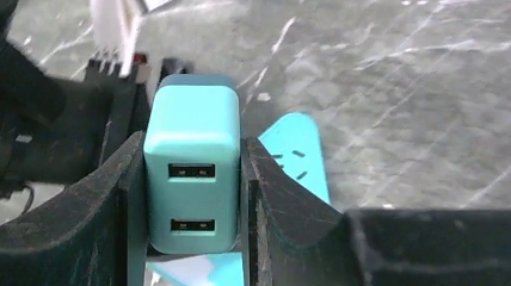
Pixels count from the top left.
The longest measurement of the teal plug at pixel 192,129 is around 0.057 m.
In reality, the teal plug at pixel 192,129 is 0.024 m wide.
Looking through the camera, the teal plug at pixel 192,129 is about 0.125 m away.
